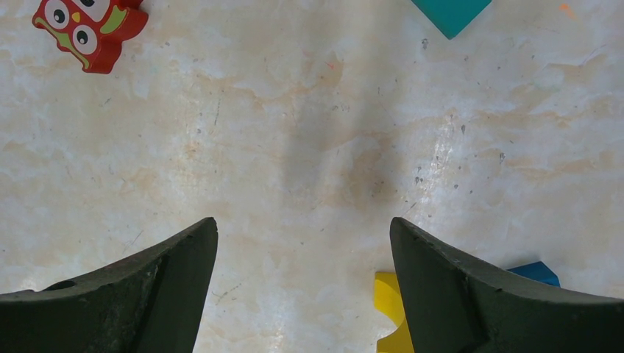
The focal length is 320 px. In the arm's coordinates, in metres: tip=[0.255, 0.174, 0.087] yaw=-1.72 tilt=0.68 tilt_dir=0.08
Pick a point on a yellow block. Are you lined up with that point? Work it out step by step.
Yellow block: at (391, 296)
Going straight down, the gripper lands at: (324, 187)
Gap right in the picture ≈ 0.049 m
Gap up in the picture ≈ -0.069 m
Picture right, in the arm's axes = (cos(yaw), sin(yaw)) = (cos(-1.72), sin(-1.72)) = (-0.149, -0.989)
Picture up, in the arm's axes = (-sin(yaw), cos(yaw)) = (0.989, -0.149)
Move = gap right × picture right + gap up × picture up = 0.049 × (-0.149, -0.989) + (-0.069) × (0.989, -0.149) = (-0.076, -0.038) m
Goal = tip + move = (0.255, 0.174) + (-0.076, -0.038) = (0.179, 0.136) m
Distance to move = √((-0.076)² + (-0.038)²) = 0.085 m
Lined up (within 0.02 m)? 0.085 ≥ 0.02, so no
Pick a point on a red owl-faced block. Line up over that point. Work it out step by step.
Red owl-faced block: at (90, 25)
Going straight down, the gripper lands at: (324, 187)
Gap right in the picture ≈ -0.148 m
Gap up in the picture ≈ 0.103 m
Picture right, in the arm's axes = (cos(yaw), sin(yaw)) = (cos(-1.72), sin(-1.72)) = (-0.149, -0.989)
Picture up, in the arm's axes = (-sin(yaw), cos(yaw)) = (0.989, -0.149)
Move = gap right × picture right + gap up × picture up = -0.148 × (-0.149, -0.989) + 0.103 × (0.989, -0.149) = (0.124, 0.131) m
Goal = tip + move = (0.255, 0.174) + (0.124, 0.131) = (0.379, 0.305) m
Distance to move = √(0.124² + 0.131²) = 0.180 m
Lined up to begin with (within 0.02 m)? 0.180 ≥ 0.02, so no
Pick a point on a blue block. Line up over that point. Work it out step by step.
Blue block: at (536, 271)
Going straight down, the gripper lands at: (324, 187)
Gap right in the picture ≈ 0.139 m
Gap up in the picture ≈ -0.048 m
Picture right, in the arm's axes = (cos(yaw), sin(yaw)) = (cos(-1.72), sin(-1.72)) = (-0.149, -0.989)
Picture up, in the arm's axes = (-sin(yaw), cos(yaw)) = (0.989, -0.149)
Move = gap right × picture right + gap up × picture up = 0.139 × (-0.149, -0.989) + (-0.048) × (0.989, -0.149) = (-0.068, -0.130) m
Goal = tip + move = (0.255, 0.174) + (-0.068, -0.130) = (0.187, 0.044) m
Distance to move = √((-0.068)² + (-0.130)²) = 0.147 m
Lined up to begin with (within 0.02 m)? 0.147 ≥ 0.02, so no
